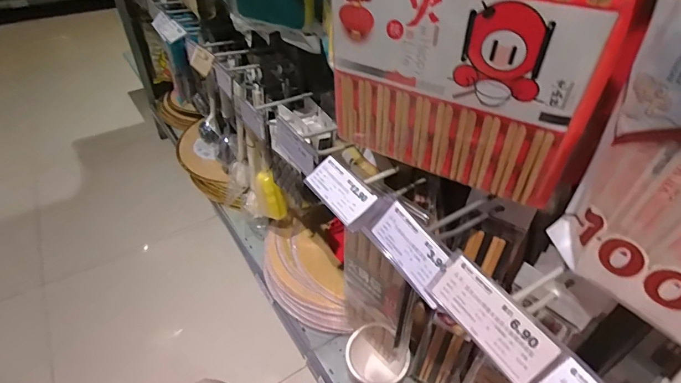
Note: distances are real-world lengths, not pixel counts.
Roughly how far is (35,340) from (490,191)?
132.4 centimetres

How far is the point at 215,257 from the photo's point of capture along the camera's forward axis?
4.835ft

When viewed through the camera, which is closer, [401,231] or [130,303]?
[401,231]

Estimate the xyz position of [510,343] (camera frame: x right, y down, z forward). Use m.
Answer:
(0.119, 0.106, 0.272)

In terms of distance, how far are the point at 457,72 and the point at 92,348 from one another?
4.624 feet

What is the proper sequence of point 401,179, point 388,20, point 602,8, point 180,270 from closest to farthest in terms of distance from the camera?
point 602,8 → point 388,20 → point 401,179 → point 180,270

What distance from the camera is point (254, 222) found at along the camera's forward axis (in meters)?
0.96

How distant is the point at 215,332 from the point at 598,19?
156.6cm

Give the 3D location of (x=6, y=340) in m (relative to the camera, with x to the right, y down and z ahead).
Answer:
(-0.912, 0.407, 1.065)

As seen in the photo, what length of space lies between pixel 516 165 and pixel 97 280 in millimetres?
1270

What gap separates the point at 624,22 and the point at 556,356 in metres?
0.22

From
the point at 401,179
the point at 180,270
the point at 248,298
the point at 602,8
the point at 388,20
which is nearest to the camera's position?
the point at 602,8

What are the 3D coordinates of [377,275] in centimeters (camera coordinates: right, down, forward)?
(5.2, 11.8, 54.7)

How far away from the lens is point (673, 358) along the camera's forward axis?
436 millimetres

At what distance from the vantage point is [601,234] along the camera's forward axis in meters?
0.27

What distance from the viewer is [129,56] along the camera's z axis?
1.76m

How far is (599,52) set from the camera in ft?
0.83

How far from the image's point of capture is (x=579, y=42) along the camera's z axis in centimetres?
25.2

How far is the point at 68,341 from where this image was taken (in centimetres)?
118.1

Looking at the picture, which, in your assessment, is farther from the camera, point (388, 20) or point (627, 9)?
point (388, 20)

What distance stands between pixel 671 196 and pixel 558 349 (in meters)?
0.12

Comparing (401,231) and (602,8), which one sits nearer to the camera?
(602,8)

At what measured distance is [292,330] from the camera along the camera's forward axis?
2.735 feet
